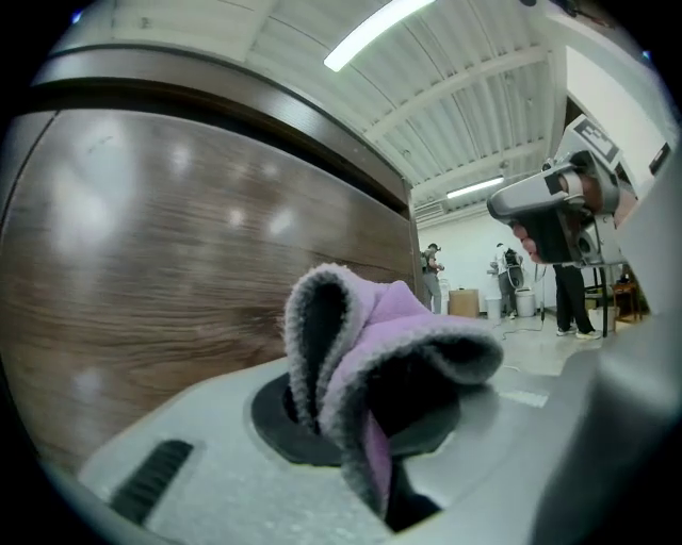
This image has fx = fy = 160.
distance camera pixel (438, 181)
2.84 m
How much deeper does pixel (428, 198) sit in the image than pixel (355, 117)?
1.88 m
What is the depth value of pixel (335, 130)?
0.13 m
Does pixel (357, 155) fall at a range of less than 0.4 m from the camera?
Yes
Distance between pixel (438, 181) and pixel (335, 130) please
3.70 m
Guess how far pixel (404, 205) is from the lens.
0.21 m
